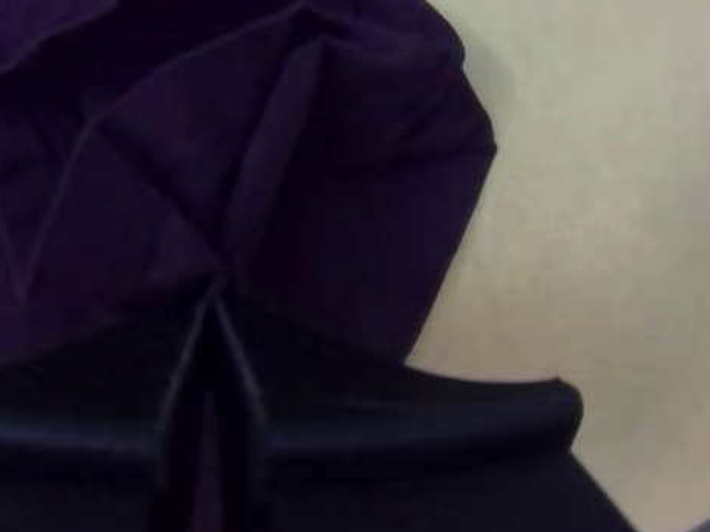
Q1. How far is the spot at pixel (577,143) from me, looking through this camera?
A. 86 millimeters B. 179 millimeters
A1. B.

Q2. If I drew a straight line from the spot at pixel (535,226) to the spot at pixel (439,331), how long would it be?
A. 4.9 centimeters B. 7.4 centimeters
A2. A.

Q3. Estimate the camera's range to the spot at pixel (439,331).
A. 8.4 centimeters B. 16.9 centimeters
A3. B.

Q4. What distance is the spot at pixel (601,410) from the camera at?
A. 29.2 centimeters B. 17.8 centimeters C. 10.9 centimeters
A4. B.

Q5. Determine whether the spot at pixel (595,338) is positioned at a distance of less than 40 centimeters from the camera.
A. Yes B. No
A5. A.

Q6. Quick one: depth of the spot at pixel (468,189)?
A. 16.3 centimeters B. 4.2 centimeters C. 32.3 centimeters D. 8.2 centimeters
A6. A.

